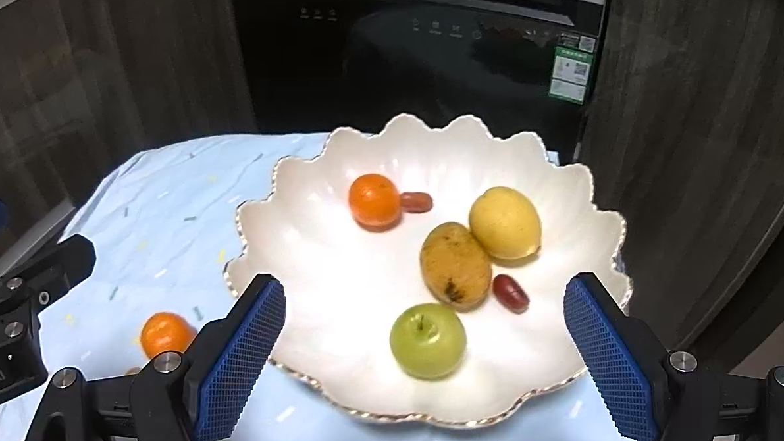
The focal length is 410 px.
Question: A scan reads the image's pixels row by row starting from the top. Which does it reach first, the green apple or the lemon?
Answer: the lemon

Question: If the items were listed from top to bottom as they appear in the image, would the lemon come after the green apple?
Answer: no

